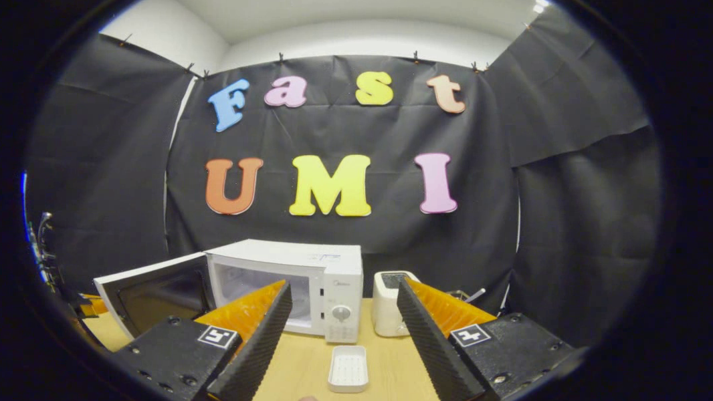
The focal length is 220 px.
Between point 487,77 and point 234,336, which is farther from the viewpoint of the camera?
point 487,77

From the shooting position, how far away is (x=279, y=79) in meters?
0.982

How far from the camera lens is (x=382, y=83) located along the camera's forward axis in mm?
988

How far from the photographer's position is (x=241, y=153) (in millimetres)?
931

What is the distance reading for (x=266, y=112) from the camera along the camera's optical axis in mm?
962

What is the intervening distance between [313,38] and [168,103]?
3.623 feet

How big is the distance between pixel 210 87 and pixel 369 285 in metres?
1.605

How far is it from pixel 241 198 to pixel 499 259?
4.185 ft

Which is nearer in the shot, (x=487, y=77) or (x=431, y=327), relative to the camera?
(x=431, y=327)

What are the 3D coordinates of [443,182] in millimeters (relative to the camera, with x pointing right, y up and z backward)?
(391, 88, -908)

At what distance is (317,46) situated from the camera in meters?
1.084

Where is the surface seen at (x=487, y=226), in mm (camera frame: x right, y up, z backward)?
(612, -134, -854)

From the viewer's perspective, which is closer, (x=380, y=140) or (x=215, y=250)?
(x=215, y=250)

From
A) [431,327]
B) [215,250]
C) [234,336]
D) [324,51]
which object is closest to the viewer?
[234,336]

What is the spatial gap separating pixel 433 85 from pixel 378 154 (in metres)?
0.582

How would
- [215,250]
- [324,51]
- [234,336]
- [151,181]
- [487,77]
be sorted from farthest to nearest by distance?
[324,51] → [487,77] → [151,181] → [215,250] → [234,336]

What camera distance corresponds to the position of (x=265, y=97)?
96.7 centimetres

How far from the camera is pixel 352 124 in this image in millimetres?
974

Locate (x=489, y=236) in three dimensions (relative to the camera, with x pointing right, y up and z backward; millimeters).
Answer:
(620, -186, -846)

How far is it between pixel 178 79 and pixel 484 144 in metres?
1.807

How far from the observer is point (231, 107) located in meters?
0.954

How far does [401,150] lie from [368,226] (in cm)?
41.4

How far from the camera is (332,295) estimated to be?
1.443ft
